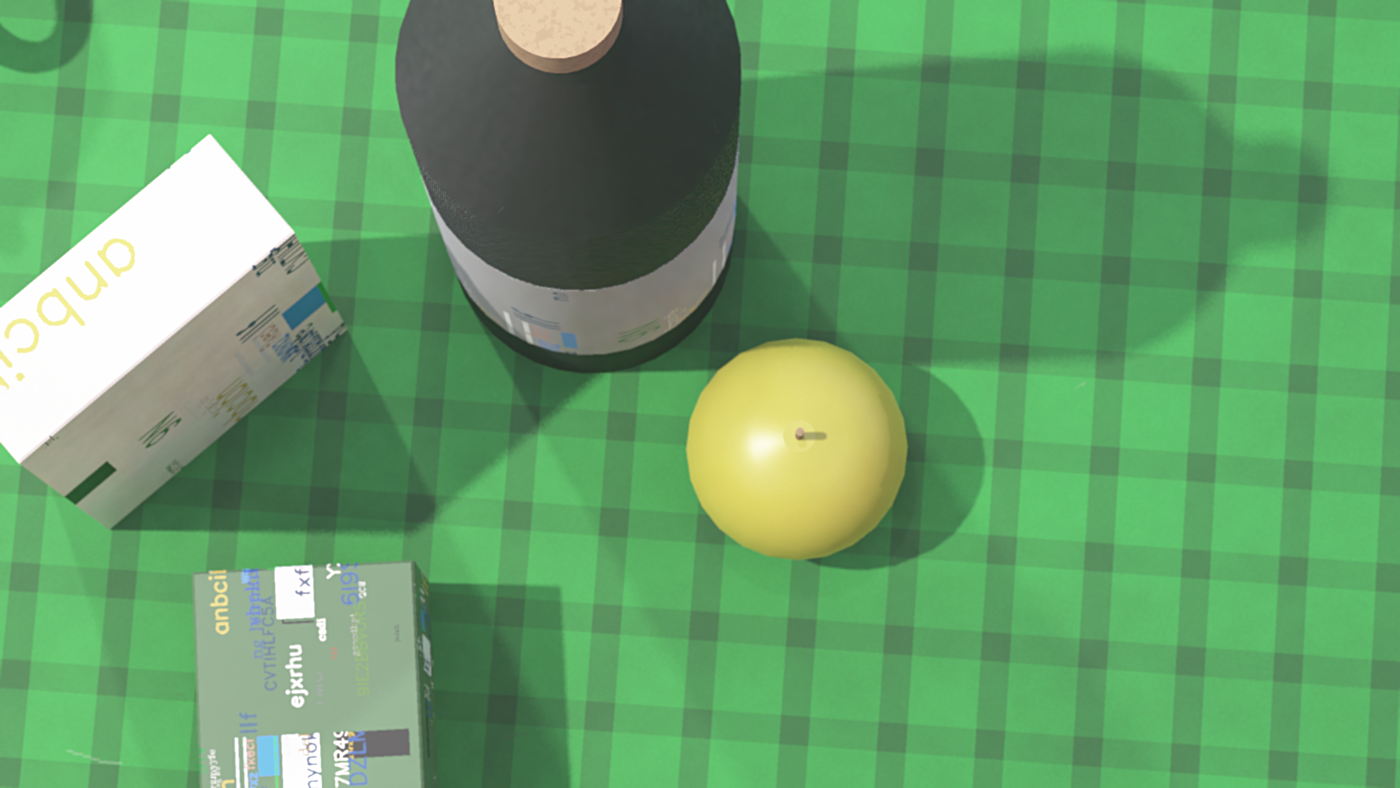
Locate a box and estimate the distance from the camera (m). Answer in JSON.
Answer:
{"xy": [157, 336], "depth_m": 1.085}

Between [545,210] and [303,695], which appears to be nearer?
[545,210]

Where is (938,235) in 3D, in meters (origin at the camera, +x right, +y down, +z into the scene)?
(0.074, -0.049, 1.259)

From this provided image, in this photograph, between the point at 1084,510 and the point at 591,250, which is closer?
the point at 591,250

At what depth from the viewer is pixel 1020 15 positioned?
4.164 ft

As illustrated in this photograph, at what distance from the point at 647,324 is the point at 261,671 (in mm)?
150

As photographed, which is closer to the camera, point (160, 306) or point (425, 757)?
point (160, 306)

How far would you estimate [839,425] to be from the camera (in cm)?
119.1

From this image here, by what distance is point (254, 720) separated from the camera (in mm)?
1168

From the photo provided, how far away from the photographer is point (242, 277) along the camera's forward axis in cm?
109.0

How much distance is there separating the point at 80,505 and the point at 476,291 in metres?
0.131

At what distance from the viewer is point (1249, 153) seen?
1.263m

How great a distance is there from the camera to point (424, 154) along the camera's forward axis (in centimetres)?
102.3

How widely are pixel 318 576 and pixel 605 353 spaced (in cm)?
11.2

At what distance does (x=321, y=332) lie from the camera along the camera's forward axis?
123.0cm

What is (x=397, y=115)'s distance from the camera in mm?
1265

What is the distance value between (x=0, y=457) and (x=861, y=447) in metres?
0.269

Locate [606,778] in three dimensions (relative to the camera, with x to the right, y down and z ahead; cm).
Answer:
(-2.8, 11.7, 123.6)
